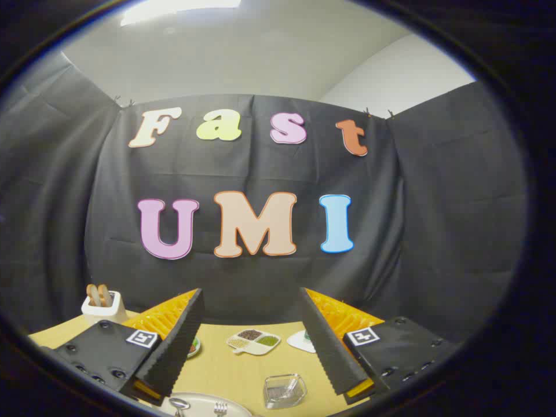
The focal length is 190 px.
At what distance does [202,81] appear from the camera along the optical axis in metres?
1.418

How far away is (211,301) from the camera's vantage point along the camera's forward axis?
2.167 ft

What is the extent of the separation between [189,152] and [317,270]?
83.2cm

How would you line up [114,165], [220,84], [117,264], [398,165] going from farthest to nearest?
[220,84] > [398,165] > [114,165] > [117,264]

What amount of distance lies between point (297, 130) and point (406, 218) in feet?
2.543

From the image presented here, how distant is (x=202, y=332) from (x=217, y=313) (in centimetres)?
13.1

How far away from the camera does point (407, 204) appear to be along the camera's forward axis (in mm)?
852

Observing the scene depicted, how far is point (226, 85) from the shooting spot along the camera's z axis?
1.530 m

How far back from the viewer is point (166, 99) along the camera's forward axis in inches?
32.53

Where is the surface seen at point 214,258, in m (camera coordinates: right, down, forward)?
(-0.252, 0.226, 0.701)

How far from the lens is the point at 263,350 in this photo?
1.446ft

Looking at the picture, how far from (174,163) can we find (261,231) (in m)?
0.532

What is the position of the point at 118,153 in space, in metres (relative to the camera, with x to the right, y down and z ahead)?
(-0.823, -0.351, 0.697)

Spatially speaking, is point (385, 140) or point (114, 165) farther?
point (385, 140)

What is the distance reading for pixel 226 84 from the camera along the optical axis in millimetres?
1513

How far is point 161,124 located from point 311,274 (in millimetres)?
1137

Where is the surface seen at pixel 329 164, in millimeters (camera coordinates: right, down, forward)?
(256, -247, 880)

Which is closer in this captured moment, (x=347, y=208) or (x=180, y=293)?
(x=180, y=293)

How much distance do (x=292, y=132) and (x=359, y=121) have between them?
0.488m

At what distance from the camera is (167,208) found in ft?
2.326

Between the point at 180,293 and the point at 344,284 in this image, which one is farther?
the point at 344,284

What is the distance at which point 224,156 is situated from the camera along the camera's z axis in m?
0.799

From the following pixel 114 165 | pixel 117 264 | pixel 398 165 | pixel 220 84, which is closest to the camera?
pixel 117 264
